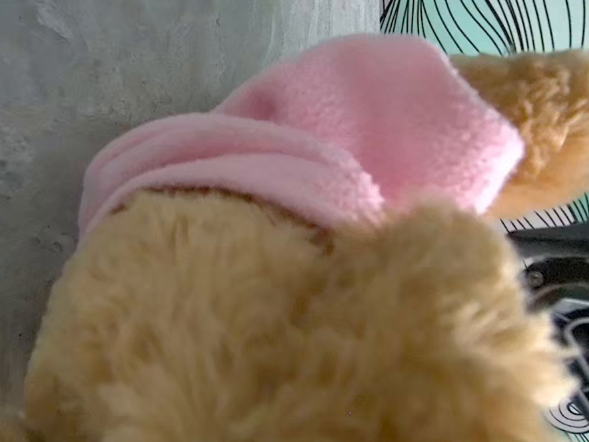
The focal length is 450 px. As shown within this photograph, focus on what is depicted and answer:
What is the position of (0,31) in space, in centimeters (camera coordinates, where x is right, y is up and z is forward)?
(-8.4, 5.1, 11.2)

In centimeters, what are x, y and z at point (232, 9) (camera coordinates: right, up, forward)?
(-3.4, 10.6, 23.2)

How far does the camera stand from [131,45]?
0.535 ft

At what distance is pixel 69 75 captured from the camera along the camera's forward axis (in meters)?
0.136

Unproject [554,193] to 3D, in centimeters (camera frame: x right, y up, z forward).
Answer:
(7.5, 0.9, 15.2)

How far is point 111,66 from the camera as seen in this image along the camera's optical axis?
15.4cm

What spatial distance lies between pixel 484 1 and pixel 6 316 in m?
0.614

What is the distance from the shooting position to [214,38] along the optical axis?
8.55 inches

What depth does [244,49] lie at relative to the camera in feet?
0.811

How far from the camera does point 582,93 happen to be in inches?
5.66

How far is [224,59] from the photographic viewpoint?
227 mm

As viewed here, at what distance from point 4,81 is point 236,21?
5.80 inches

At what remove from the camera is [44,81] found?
12.8cm

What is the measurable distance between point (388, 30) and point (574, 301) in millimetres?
528

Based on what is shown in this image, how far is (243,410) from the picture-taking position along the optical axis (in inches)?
2.53

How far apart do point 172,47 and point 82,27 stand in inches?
2.03
